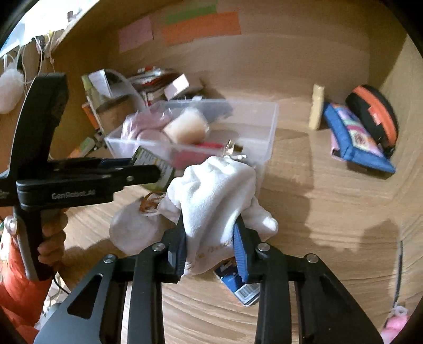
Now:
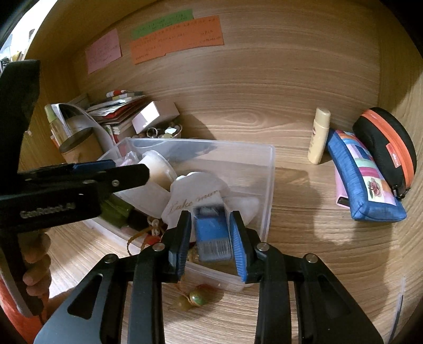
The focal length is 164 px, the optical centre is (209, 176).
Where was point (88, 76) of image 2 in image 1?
[119, 55]
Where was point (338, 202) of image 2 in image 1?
[333, 153]
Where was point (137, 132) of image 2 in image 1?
[168, 99]
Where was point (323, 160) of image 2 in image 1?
[321, 127]
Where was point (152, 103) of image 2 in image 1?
[183, 76]
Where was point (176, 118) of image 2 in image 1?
[201, 90]
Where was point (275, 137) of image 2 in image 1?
[282, 108]
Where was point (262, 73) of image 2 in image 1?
[271, 57]
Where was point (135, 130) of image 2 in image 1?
[166, 97]
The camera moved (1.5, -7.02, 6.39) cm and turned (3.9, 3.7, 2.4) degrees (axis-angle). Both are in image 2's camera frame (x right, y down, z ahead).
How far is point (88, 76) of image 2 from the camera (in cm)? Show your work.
Match in image 1: (119, 55)
Lens distortion: too large to triangulate
Estimated depth ≈ 31.1 cm
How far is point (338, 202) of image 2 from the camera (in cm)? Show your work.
Match in image 1: (333, 153)
Lens distortion: too large to triangulate
Estimated depth ≈ 18.2 cm
